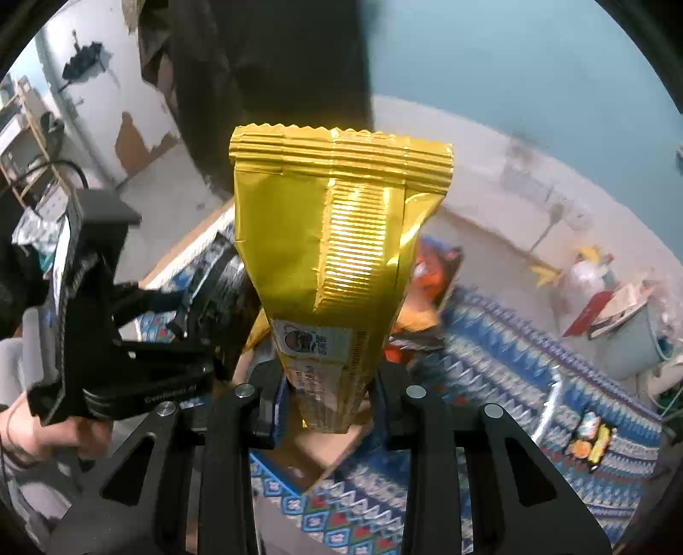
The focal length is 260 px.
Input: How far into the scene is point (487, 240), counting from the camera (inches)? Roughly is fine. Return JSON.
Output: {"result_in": 34}
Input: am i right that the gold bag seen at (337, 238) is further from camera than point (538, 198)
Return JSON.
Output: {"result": false}
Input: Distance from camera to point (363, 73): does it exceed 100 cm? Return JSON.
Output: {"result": false}
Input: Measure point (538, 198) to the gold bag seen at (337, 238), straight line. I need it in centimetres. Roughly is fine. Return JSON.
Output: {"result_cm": 89}
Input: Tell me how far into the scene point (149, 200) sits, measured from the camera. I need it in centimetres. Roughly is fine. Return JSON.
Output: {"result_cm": 143}
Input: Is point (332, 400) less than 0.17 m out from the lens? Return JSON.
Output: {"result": true}
